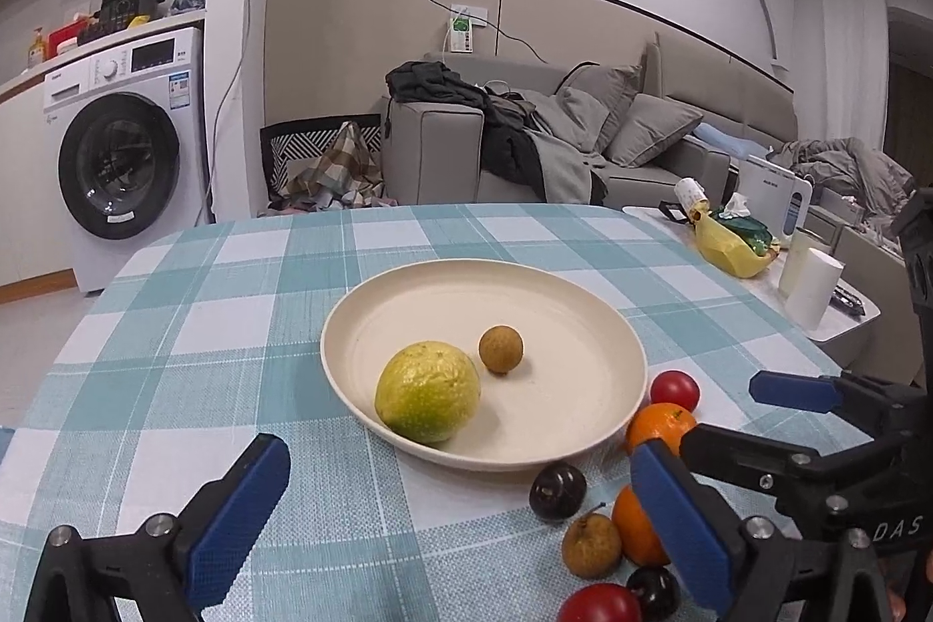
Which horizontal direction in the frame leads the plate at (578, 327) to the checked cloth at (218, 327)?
Left.

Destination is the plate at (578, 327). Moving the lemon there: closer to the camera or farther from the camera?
Farther.

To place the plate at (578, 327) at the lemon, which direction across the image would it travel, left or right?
Left.

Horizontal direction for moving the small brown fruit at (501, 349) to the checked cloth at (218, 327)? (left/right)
Left.

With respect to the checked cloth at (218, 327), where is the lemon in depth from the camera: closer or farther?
Closer.

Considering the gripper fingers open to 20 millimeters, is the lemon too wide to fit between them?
Yes.

